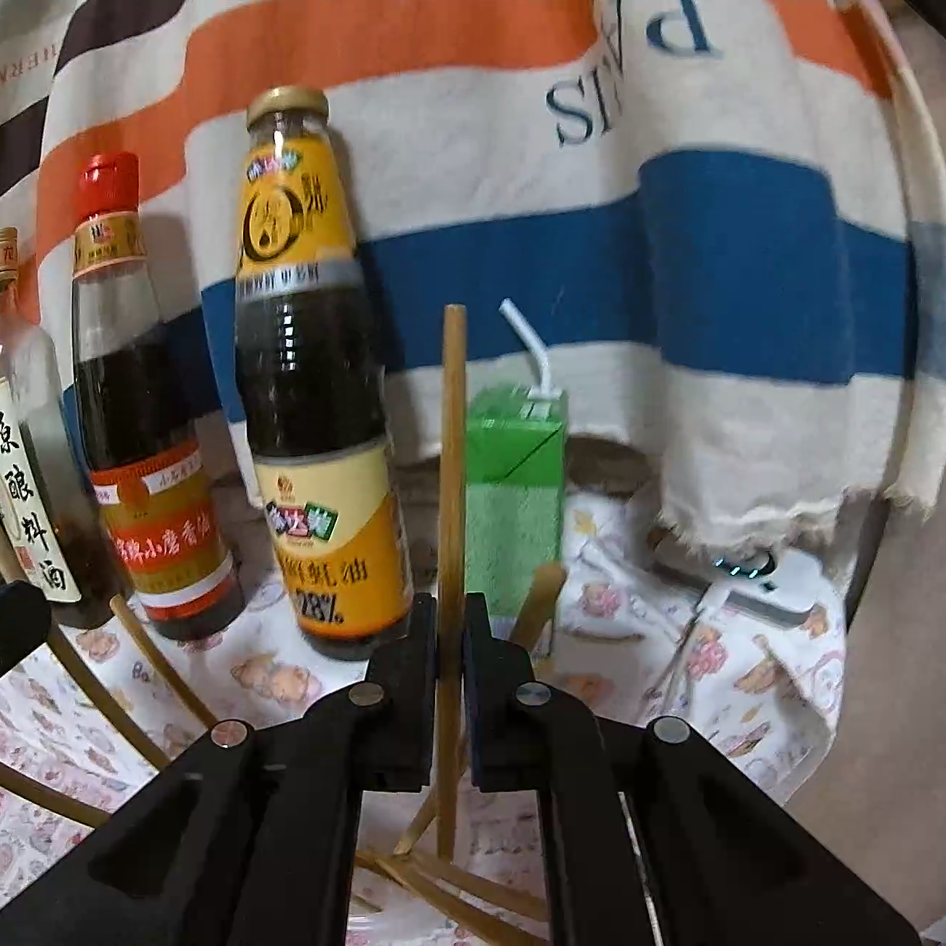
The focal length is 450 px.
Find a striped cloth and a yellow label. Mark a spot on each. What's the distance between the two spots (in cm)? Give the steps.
Striped cloth: at (708, 195), depth ≈ 8.4 cm
Yellow label: at (336, 523), depth ≈ 16.2 cm
Gap in the image plane ≈ 14.2 cm
Depth gap = 16.2 - 8.4 = 7.8 cm
Total distance = √(gap in the image plane² + depth gap²) = √(14.2² + 7.8²) = 16.2 cm
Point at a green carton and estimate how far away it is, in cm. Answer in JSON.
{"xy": [514, 468], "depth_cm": 15.5}
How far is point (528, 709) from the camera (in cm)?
7.7
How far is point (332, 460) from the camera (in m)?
0.155
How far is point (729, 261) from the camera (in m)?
0.089
